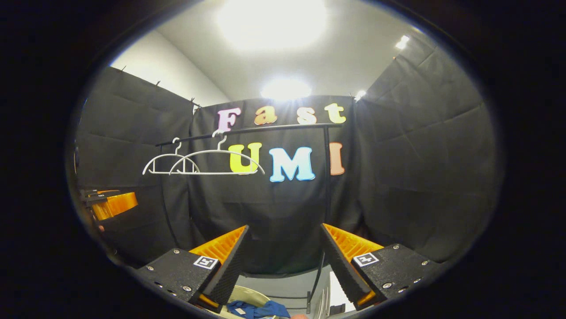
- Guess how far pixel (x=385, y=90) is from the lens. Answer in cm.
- 73.4 centimetres
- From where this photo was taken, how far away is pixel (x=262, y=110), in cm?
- 133.3 centimetres
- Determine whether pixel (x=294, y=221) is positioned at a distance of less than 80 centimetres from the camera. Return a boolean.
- false
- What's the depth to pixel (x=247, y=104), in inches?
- 53.7 inches
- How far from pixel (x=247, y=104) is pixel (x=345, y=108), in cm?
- 104.7 centimetres
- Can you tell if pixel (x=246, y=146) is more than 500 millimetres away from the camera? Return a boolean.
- true
